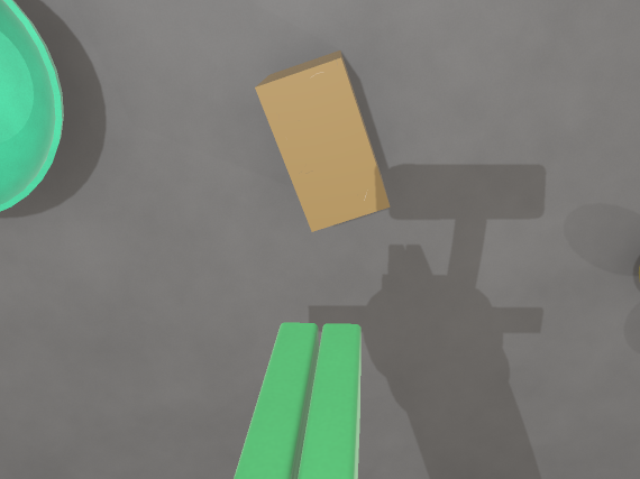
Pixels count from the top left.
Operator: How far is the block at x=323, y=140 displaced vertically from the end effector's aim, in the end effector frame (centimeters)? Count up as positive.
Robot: 1.5
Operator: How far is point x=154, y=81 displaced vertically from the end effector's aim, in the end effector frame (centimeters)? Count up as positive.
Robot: 3.6
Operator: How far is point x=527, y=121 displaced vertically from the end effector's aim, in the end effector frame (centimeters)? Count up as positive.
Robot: 1.2
